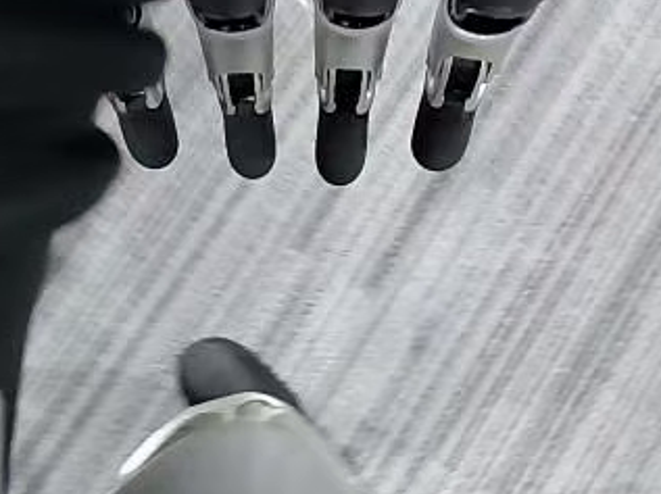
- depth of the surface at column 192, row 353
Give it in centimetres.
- Approximately 48.7 centimetres.
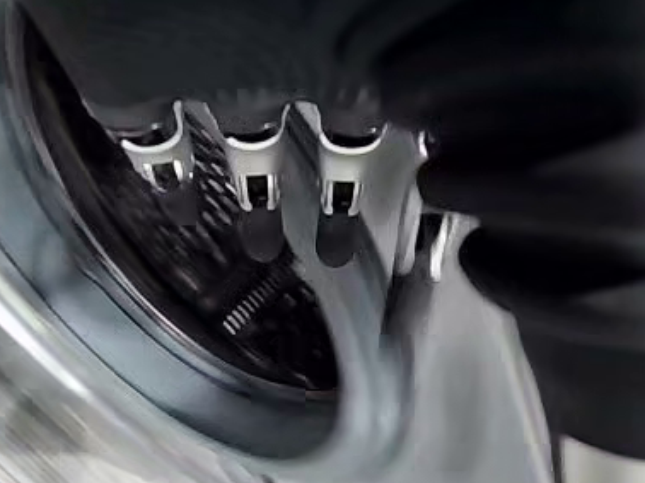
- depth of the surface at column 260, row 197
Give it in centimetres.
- Approximately 16.8 centimetres.
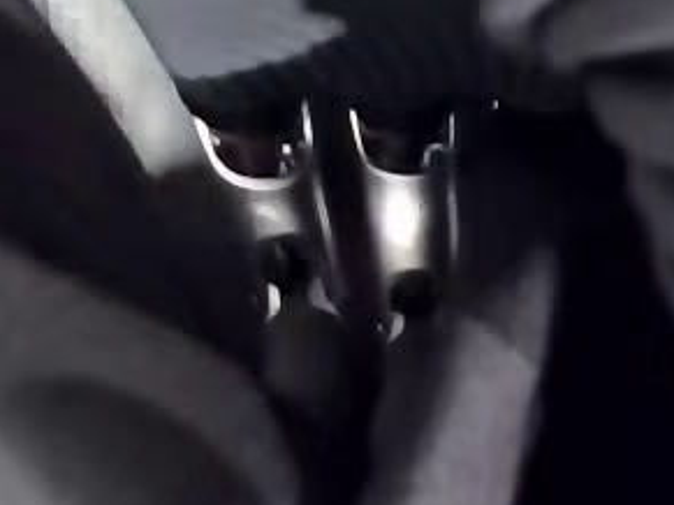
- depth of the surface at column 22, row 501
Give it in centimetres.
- Approximately 7.3 centimetres.
